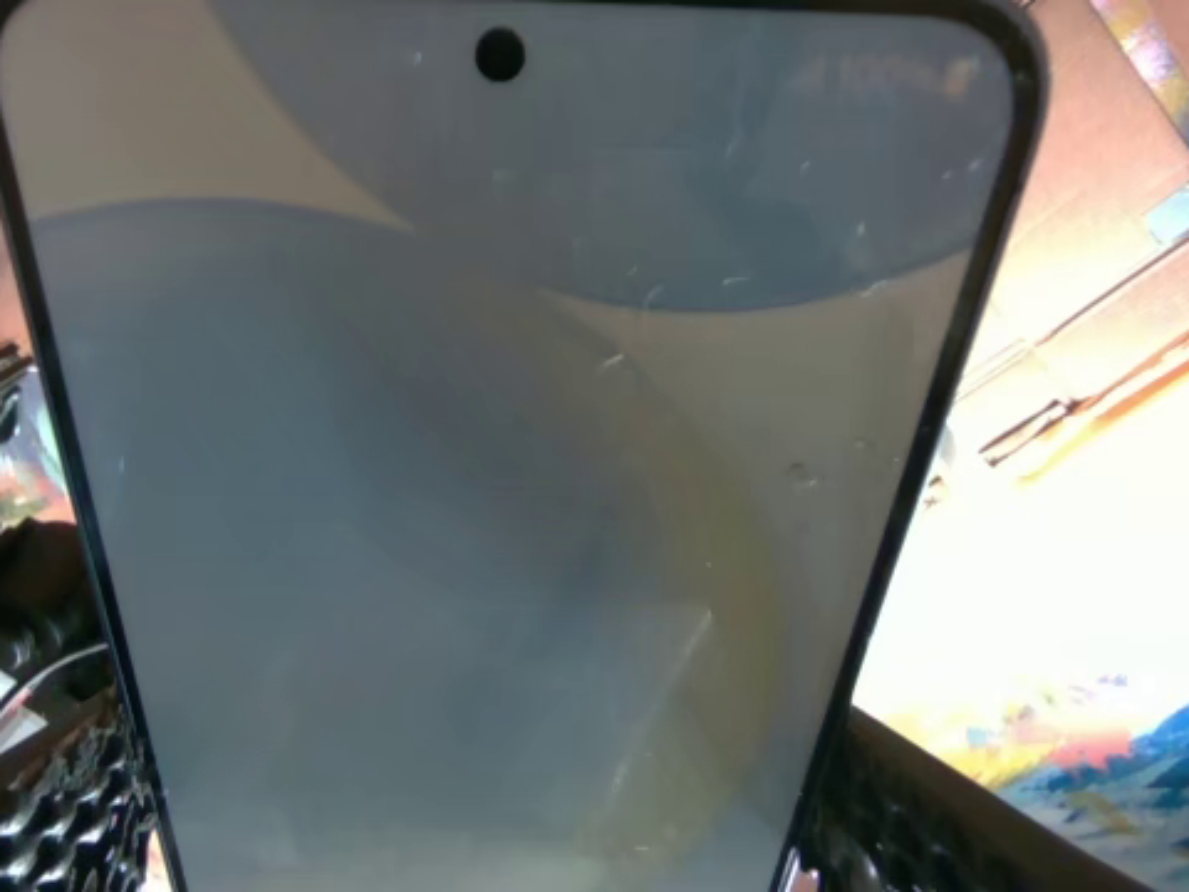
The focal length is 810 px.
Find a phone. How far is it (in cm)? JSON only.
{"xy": [506, 273], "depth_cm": 6.3}
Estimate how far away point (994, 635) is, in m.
1.129
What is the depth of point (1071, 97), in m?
0.764
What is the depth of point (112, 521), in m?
0.075
